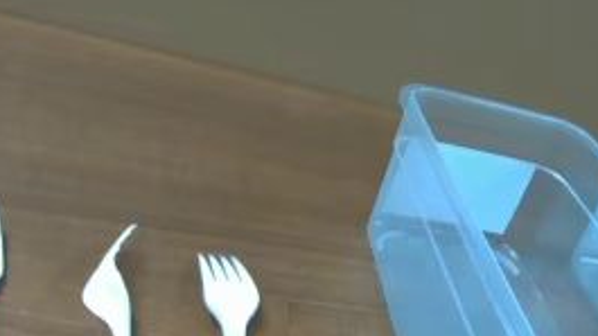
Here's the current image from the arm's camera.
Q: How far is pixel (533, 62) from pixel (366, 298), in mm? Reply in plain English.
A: The distance from pixel (533, 62) to pixel (366, 298) is 331 millimeters.
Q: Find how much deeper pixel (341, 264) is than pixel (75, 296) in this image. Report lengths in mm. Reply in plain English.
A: The range offset of pixel (341, 264) beyond pixel (75, 296) is 82 millimeters.
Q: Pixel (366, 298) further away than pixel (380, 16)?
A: no
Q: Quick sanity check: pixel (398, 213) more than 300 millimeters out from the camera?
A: yes
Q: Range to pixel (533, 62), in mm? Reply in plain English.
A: The estimated depth of pixel (533, 62) from the camera is 643 millimeters.
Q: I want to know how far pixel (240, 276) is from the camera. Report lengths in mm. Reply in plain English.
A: Relative to the camera, pixel (240, 276) sits at a depth of 396 millimeters.
